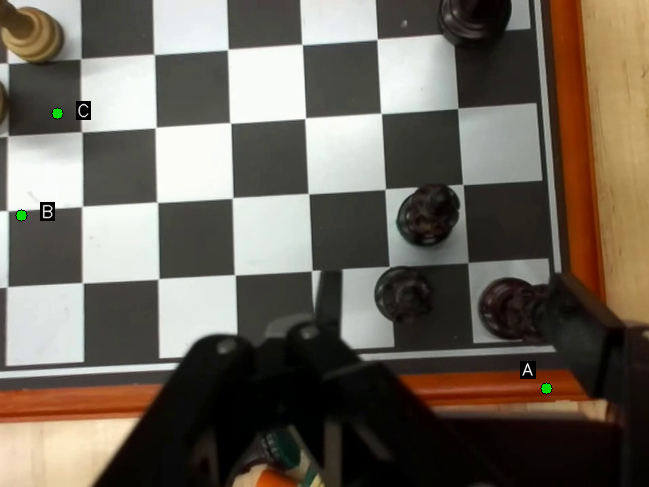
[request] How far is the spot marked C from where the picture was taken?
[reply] 0.275 meters
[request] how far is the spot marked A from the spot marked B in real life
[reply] 0.286 meters
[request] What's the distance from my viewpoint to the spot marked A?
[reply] 0.241 meters
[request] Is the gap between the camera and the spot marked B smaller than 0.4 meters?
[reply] Yes
